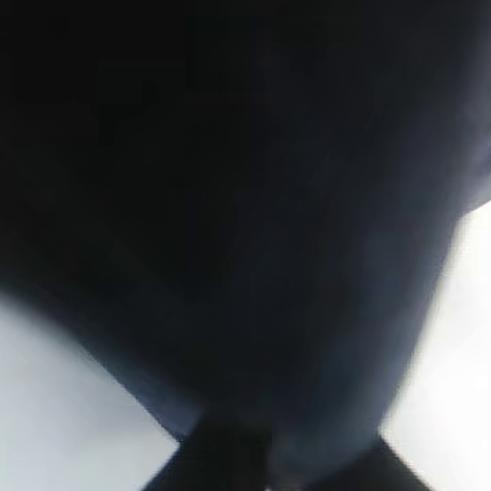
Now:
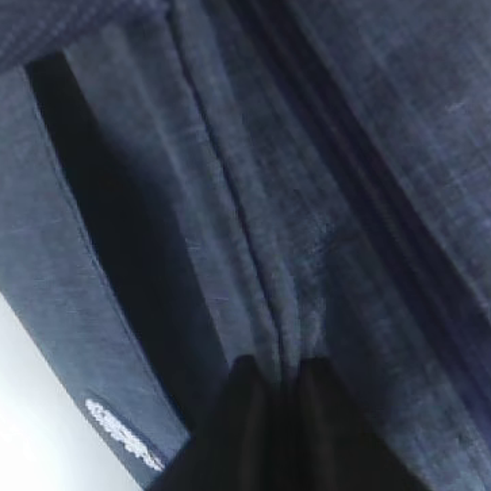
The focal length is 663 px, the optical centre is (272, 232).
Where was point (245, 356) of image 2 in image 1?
moved
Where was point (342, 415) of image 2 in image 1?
on the gripper
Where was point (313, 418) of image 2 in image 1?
on the gripper
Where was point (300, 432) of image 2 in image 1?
on the gripper
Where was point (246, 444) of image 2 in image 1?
on the gripper
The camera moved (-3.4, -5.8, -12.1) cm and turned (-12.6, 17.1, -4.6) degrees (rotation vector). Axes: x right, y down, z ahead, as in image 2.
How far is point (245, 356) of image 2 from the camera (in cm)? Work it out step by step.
Same point in image 1: it moved, so can't triangulate
Estimated depth: about 11.1 cm
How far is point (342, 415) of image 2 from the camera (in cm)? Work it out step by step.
Same point in image 1: it moves with the camera, so can't triangulate
Estimated depth: about 9.7 cm
